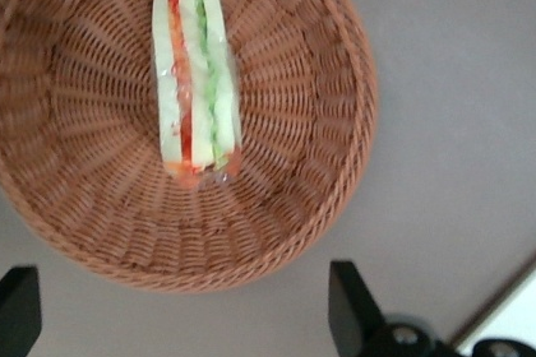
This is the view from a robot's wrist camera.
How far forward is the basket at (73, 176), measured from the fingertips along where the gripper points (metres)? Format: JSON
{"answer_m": 0.23}
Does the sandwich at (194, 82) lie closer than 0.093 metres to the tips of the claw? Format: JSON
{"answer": false}
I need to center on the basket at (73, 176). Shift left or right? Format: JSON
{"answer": "left"}
